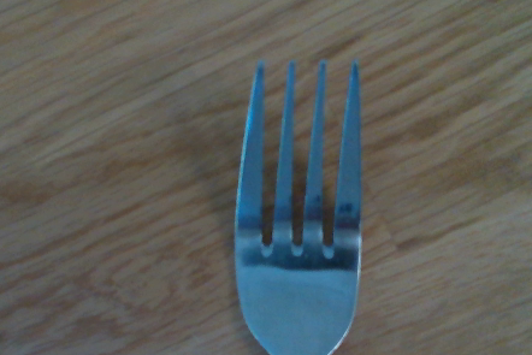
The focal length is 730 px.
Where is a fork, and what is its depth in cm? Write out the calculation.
Position in the image: (297, 291)
Edges: (237, 283), (356, 283)
Size in the image = 356 - 237 = 119 px
Physical size ~ 2.6 cm
Distance from the camera = focal length * physical size / size in the image = 730 * 2.6 / 119 = 15.9 cm
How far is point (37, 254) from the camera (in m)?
0.166
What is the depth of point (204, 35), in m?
0.173
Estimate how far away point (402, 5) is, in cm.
17.2
